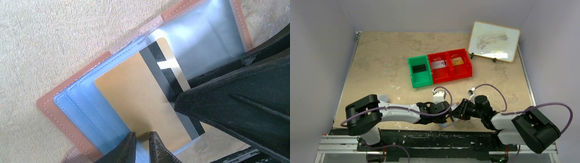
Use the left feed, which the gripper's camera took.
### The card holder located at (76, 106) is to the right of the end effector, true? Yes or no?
No

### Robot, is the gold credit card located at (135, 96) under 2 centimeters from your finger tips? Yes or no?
No

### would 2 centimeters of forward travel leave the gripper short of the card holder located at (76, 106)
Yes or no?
No

